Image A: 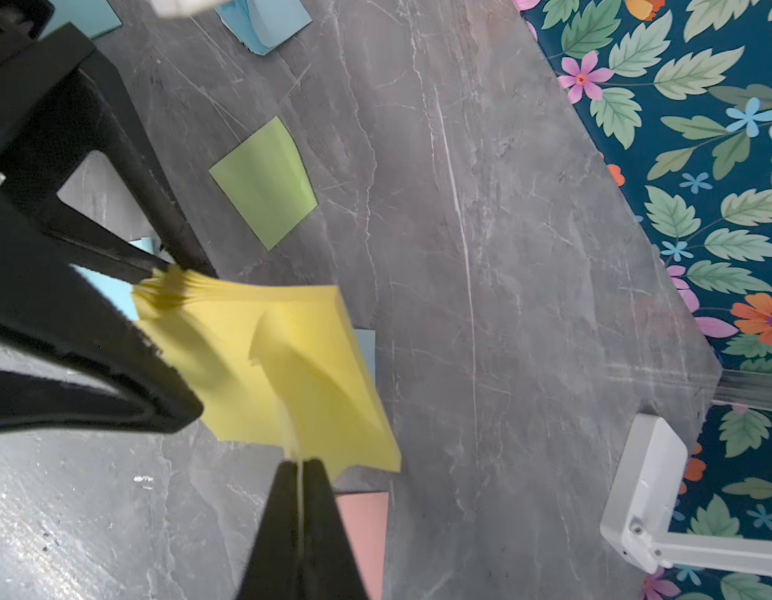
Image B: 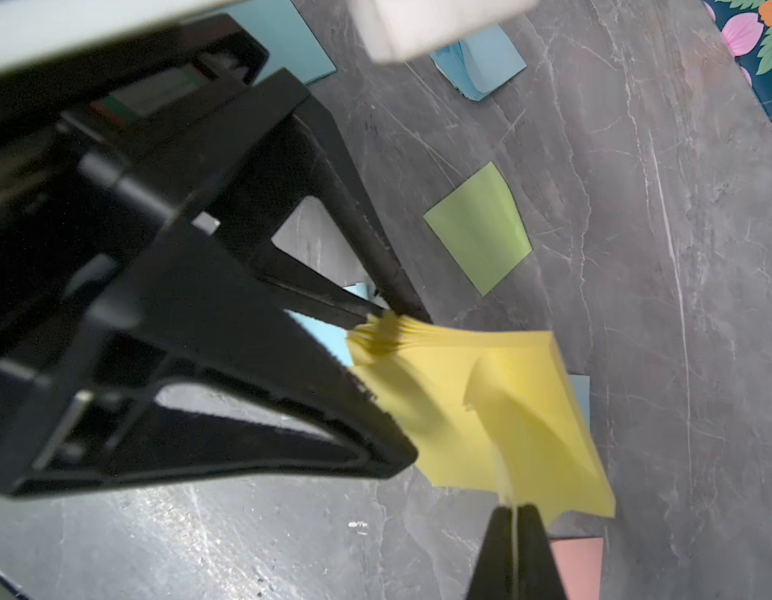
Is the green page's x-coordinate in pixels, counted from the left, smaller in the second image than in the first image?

no

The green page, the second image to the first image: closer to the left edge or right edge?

left edge

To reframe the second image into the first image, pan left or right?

right

